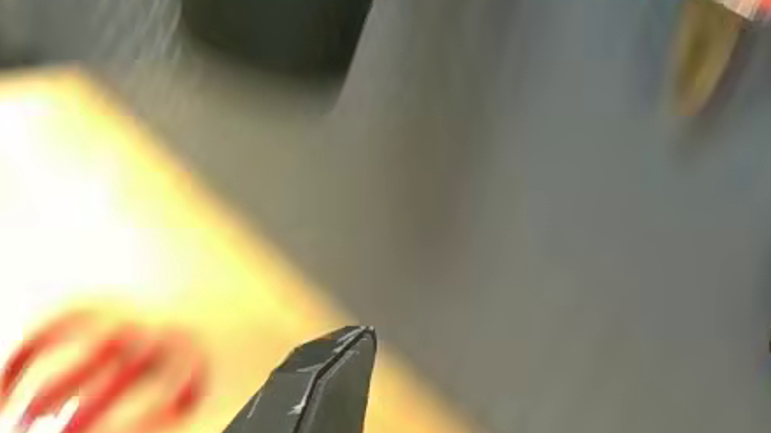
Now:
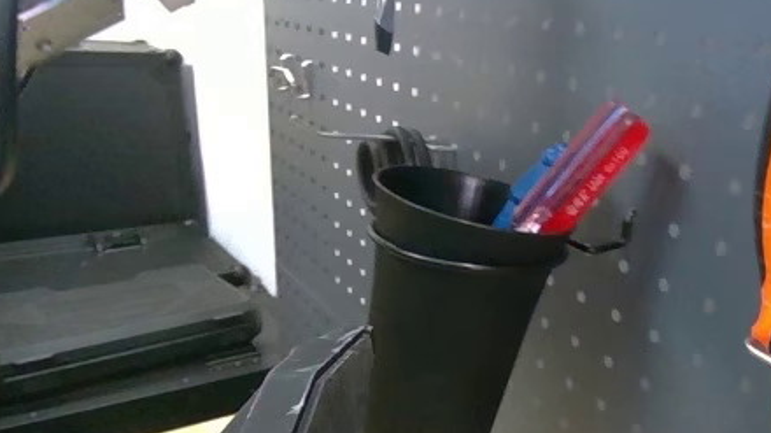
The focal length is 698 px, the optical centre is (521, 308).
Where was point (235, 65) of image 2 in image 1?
out of view
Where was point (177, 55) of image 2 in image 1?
out of view
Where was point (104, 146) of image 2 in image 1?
out of view
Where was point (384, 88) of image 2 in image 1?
out of view
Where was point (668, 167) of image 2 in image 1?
out of view
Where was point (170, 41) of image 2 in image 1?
out of view
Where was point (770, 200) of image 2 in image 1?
out of view
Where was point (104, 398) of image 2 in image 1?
out of view
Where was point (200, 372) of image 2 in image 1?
out of view
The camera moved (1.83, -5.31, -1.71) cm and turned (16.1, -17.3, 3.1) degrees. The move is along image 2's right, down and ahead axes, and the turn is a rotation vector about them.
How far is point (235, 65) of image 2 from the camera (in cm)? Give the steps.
Same point in image 1: out of view, so can't triangulate
Depth: about 116.9 cm
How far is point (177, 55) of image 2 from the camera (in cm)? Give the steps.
Same point in image 1: out of view, so can't triangulate
Depth: about 140.7 cm
